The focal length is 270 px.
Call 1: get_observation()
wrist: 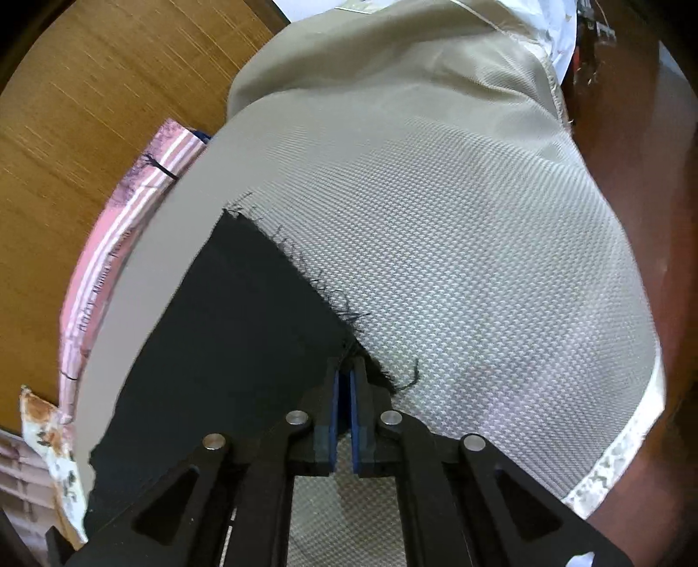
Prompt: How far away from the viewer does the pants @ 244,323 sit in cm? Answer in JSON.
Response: {"result_cm": 15.8}

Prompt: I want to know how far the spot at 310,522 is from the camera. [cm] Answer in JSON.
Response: {"result_cm": 9.5}

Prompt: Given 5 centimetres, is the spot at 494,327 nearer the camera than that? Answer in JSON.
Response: {"result": false}

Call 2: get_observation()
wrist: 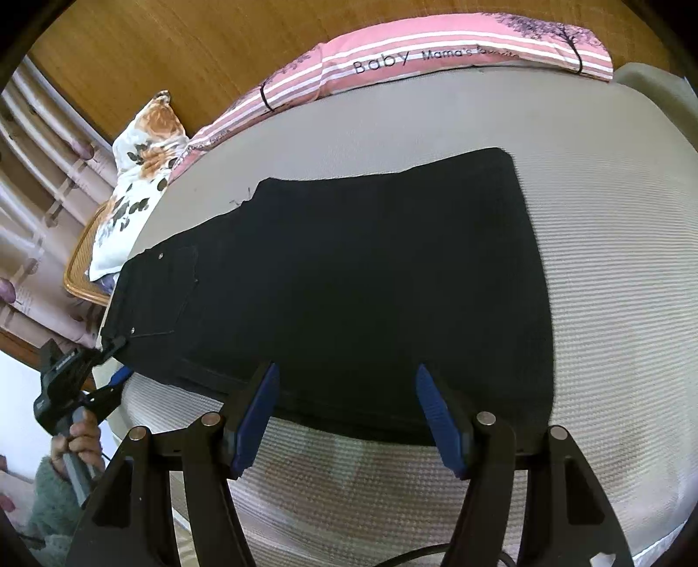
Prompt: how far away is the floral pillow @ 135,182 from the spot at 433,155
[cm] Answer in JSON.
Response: {"result_cm": 93.6}

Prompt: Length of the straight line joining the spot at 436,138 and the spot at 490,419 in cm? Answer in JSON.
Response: {"result_cm": 26.3}

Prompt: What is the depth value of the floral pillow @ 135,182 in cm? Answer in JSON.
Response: {"result_cm": 63.9}

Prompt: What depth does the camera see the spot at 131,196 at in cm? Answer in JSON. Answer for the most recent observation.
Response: {"result_cm": 61.5}

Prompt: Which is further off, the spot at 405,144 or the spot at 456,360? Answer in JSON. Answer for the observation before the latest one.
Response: {"result": "spot at 405,144"}

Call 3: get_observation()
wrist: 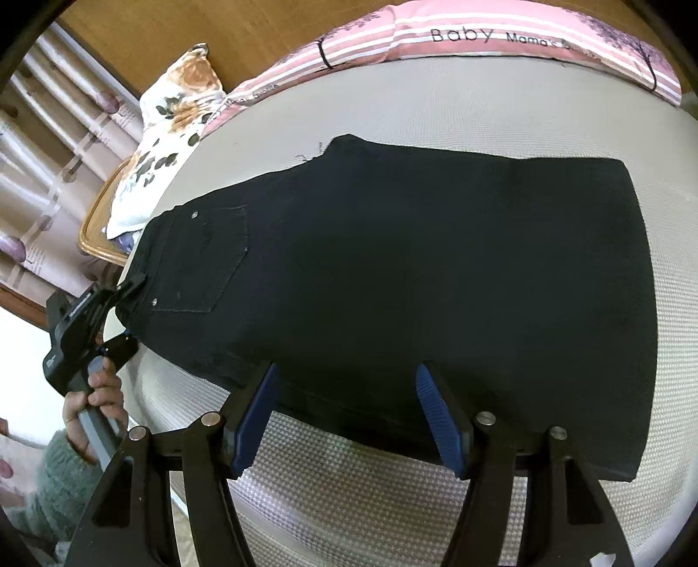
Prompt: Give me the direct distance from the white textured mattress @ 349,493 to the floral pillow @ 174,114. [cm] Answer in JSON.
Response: {"result_cm": 97.6}

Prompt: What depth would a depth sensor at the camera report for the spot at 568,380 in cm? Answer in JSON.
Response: {"result_cm": 9.9}

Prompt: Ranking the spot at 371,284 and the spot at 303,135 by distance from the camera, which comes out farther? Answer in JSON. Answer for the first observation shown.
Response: {"result": "spot at 303,135"}

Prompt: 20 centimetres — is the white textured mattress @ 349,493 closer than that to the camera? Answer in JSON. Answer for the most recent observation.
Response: {"result": true}

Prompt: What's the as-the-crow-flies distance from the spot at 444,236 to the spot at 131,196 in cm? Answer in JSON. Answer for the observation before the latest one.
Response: {"result_cm": 92.5}

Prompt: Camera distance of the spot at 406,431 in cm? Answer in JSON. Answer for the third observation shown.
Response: {"result_cm": 12.4}

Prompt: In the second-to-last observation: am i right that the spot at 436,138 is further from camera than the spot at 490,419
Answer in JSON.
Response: {"result": true}

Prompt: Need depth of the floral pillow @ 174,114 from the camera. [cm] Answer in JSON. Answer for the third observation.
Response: {"result_cm": 56.4}

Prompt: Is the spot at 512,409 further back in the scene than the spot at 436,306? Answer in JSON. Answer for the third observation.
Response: {"result": false}

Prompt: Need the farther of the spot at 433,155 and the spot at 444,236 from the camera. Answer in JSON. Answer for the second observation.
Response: {"result": "spot at 433,155"}

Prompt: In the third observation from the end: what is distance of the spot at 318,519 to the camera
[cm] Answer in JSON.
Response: {"result_cm": 9.4}

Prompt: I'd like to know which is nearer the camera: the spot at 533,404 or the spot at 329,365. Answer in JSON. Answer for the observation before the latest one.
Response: {"result": "spot at 533,404"}

